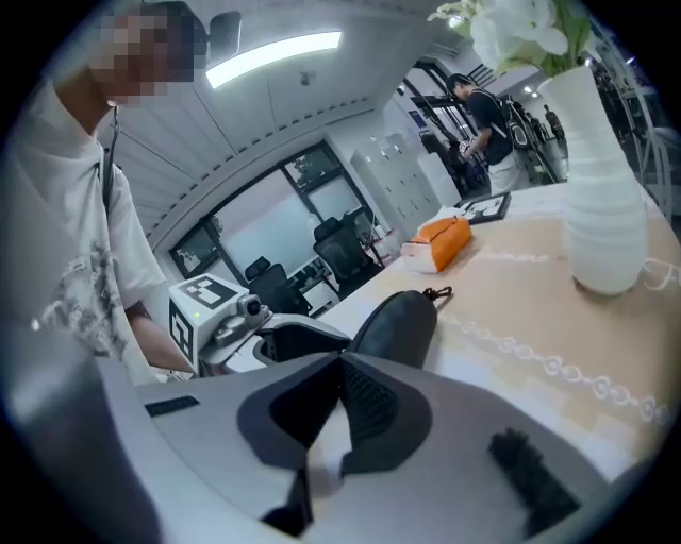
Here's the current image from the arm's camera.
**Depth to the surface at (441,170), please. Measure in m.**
2.22 metres.

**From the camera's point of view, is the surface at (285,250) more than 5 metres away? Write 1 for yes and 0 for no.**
0

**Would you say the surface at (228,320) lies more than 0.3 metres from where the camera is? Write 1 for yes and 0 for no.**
0

